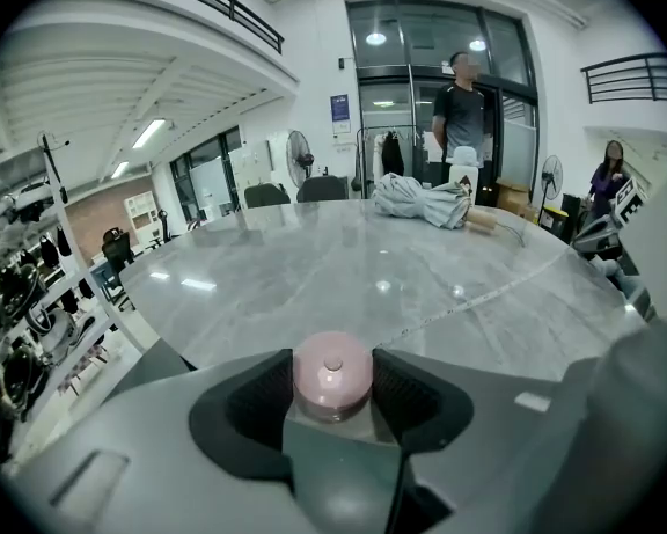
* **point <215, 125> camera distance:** 273.9 cm
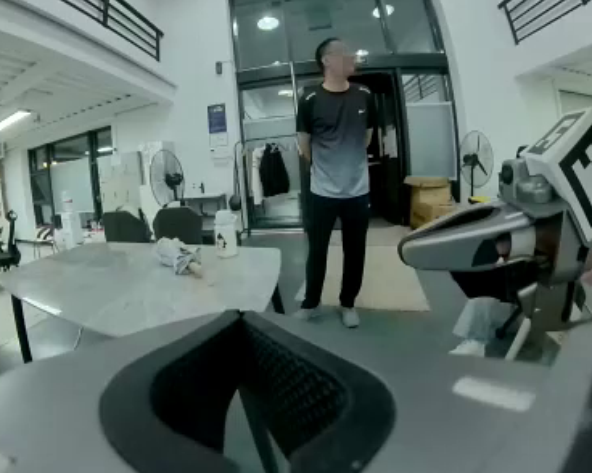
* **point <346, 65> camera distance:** 119.7 cm
